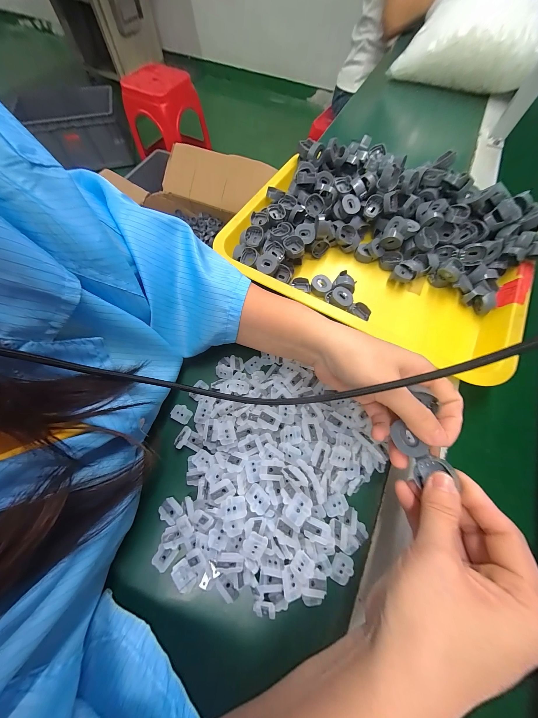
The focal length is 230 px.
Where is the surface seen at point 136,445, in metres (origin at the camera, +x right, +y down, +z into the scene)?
(-0.121, 0.080, 0.208)

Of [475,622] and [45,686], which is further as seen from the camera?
[45,686]

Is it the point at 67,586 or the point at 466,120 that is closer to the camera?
the point at 67,586

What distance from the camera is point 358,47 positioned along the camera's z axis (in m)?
0.79

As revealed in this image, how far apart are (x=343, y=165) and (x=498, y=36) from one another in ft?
1.68

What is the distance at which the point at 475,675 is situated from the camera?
0.10 m

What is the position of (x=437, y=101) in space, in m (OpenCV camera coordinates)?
(0.426, -0.648, 0.572)

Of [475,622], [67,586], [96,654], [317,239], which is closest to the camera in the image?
[475,622]

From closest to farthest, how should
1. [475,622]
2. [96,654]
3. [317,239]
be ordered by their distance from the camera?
[475,622]
[96,654]
[317,239]

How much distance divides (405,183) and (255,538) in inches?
16.76

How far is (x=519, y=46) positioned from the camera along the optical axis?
1.512 feet

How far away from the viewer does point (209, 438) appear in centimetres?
22.4

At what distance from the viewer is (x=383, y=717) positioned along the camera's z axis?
10.4 centimetres

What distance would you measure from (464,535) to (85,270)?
32.3 cm

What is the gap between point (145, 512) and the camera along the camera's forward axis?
0.730 feet

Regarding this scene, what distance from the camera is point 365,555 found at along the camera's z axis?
207mm

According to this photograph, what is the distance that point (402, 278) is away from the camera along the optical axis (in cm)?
29.9

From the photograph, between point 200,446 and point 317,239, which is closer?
point 200,446

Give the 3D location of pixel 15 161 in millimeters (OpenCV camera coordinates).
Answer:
(-147, -114, 131)

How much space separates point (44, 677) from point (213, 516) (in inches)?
4.50

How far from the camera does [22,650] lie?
0.11m

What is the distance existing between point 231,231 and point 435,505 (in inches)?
14.09

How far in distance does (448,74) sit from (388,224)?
589 millimetres
